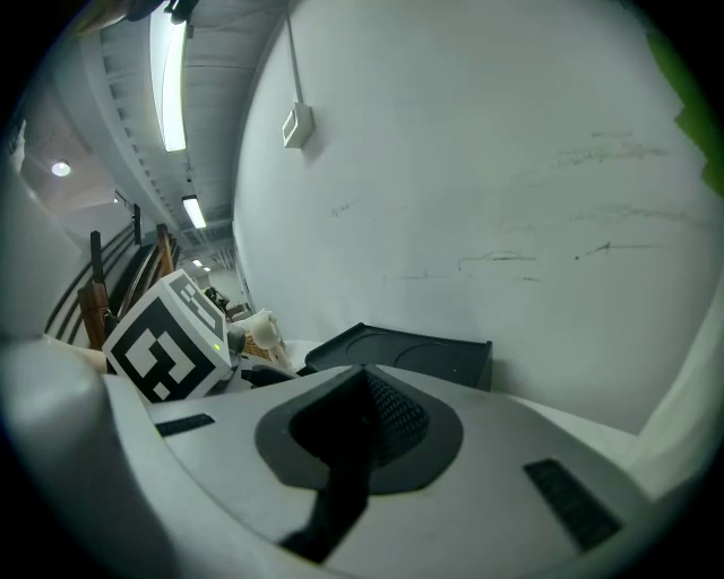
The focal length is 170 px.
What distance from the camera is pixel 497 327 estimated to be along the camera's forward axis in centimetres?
17.8

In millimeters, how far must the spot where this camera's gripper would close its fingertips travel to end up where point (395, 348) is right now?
163

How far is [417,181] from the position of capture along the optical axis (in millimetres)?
202

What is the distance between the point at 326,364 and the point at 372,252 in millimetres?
206

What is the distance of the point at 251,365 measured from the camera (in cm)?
15.0

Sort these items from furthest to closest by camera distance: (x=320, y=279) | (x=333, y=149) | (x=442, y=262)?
(x=320, y=279)
(x=333, y=149)
(x=442, y=262)

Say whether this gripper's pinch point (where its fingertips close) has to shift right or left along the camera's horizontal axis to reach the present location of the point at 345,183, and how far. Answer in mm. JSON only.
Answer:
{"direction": "left", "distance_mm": 29}

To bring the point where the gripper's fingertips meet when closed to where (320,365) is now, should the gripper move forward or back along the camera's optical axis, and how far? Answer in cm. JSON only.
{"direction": "forward", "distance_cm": 14.5}

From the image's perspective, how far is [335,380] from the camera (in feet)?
0.29

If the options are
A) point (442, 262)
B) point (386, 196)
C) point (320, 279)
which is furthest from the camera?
point (320, 279)

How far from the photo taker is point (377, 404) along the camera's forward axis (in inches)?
3.43

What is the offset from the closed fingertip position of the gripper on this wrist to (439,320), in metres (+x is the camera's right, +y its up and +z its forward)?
(0.119, -0.001, 0.133)

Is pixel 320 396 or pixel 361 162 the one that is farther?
pixel 361 162

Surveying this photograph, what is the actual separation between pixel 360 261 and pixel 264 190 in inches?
29.19

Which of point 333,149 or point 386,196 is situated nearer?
point 386,196

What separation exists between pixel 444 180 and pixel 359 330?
29.8 cm

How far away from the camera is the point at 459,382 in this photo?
149 millimetres

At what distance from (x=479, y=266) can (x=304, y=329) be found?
754 mm

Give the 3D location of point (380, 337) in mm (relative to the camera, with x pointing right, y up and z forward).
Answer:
(29, -95, 298)

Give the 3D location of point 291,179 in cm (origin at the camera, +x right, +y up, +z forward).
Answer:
(-22.8, 33.0, 46.1)

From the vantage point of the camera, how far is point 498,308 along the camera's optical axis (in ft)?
0.57

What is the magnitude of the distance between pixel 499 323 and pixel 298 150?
595mm

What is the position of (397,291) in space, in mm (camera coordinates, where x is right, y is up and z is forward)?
(57, -11, 286)

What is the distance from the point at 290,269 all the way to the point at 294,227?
211 mm

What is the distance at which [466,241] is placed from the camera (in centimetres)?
18.3

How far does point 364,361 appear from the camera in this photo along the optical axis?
241 millimetres

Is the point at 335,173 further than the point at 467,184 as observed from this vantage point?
Yes
